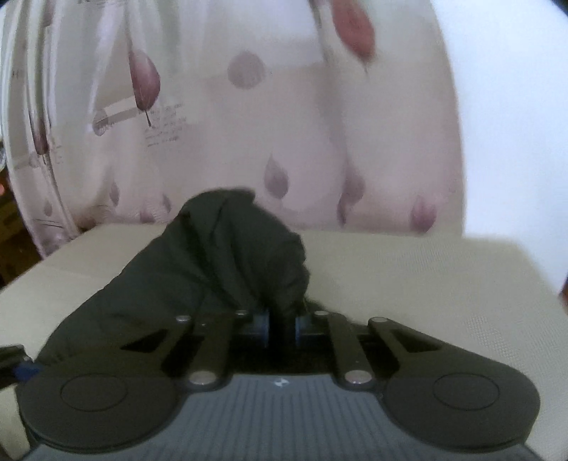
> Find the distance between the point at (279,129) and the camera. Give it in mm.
about 480 millimeters
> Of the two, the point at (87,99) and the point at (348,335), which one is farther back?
the point at (87,99)
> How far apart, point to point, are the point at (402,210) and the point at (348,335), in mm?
about 458 millimeters
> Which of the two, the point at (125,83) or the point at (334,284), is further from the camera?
the point at (125,83)
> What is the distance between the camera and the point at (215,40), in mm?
about 399 millimeters
